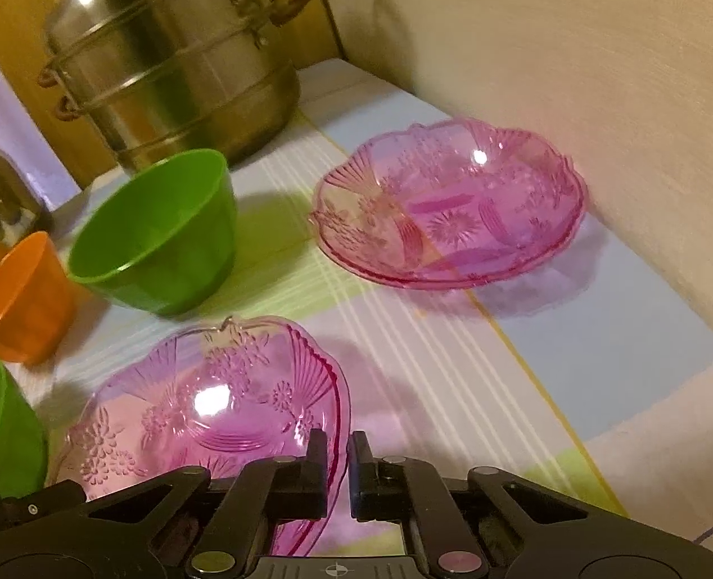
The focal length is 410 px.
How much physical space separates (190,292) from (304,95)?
0.376 metres

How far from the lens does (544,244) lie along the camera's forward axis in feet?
0.726

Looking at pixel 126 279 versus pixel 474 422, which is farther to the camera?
pixel 126 279

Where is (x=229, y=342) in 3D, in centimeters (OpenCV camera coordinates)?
(-6.5, 2.6, 20.6)

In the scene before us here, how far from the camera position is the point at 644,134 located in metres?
0.195

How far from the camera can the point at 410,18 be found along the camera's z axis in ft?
1.278

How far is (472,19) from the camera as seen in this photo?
0.971ft

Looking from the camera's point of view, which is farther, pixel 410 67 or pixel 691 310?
pixel 410 67

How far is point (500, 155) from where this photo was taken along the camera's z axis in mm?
298

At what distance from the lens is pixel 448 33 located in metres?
0.341

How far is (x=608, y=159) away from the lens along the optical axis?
237 millimetres

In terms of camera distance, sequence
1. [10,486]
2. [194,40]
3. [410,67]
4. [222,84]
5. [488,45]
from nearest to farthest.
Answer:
[10,486], [488,45], [194,40], [222,84], [410,67]

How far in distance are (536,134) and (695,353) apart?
0.611 feet

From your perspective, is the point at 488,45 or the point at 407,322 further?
the point at 488,45

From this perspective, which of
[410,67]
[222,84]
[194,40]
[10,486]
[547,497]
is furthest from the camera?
[410,67]

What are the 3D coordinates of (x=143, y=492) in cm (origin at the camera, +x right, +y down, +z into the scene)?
(-4.4, 4.1, 7.1)

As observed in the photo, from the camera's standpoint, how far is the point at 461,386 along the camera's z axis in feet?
0.700

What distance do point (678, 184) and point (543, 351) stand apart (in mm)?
132

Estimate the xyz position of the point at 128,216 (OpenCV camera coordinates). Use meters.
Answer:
(-0.200, -0.070, 0.332)

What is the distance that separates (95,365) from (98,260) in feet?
0.292

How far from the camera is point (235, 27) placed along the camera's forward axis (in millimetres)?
351

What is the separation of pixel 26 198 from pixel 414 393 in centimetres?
61.8

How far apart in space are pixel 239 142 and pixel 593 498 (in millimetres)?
445
